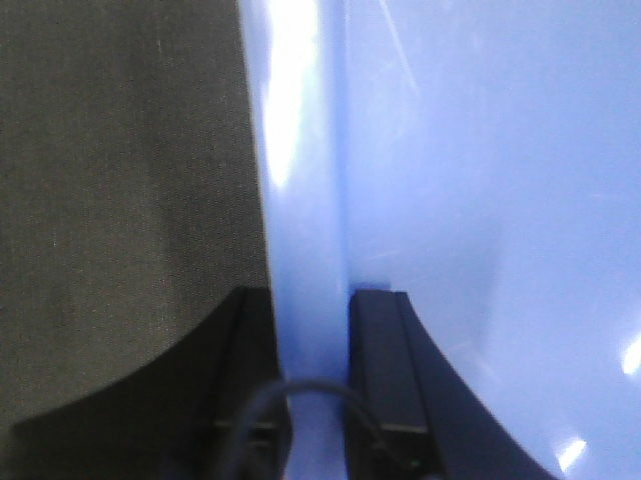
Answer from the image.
The distance between the lens and pixel <213, 82> is 0.273 m.
The distance between the lens and the blue tray near <481, 200> is 0.134 m.
The distance between the lens and pixel <497, 323> is 0.144 m.
